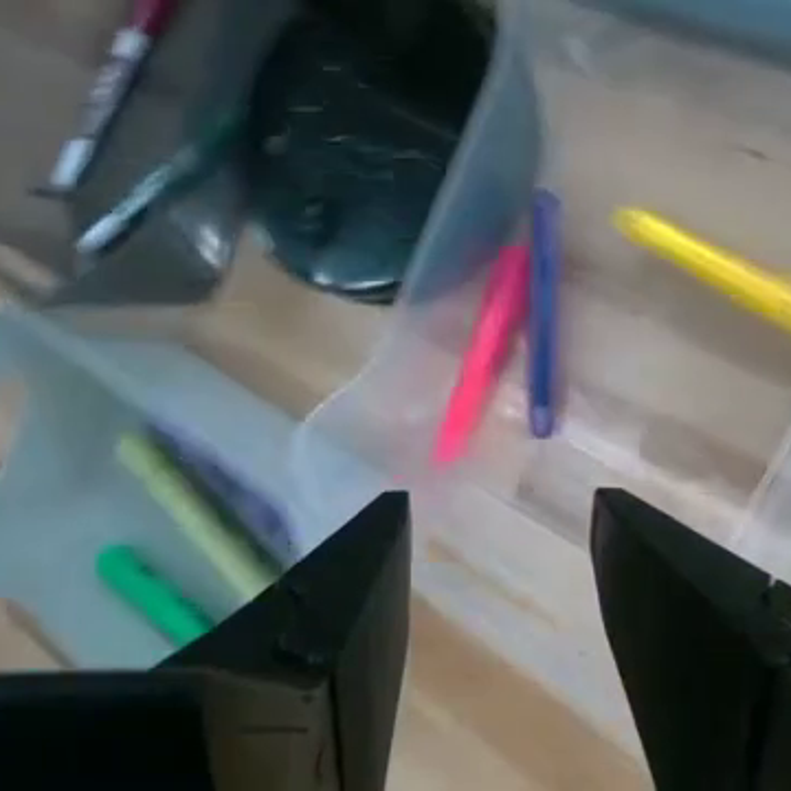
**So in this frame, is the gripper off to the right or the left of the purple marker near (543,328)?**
left

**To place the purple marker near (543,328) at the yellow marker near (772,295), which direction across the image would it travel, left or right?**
right

